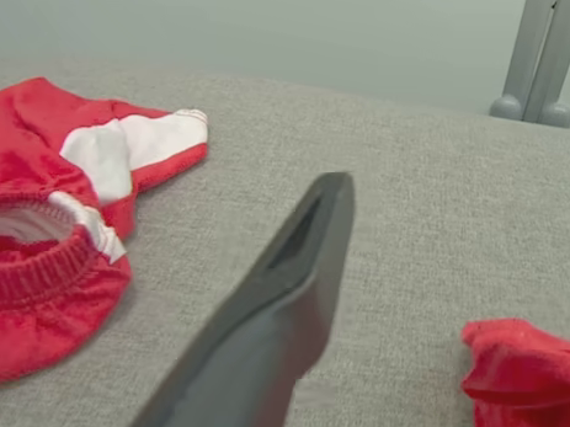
Looking at this photo, what's the depth of point (285,129), in inches?

15 inches.

Report the depth value at point (544,97). Answer in inches.

27 inches.

what is distance between point (285,129) and point (134,199)
Answer in inches.

4 inches.

Ranking point (536,228) and point (204,113) by distance from the camera, which comes out farther?

Point (204,113).

Estimate, in the real 3D scene, the distance from point (204,113) to point (544,97). Answer in inches.

19 inches.

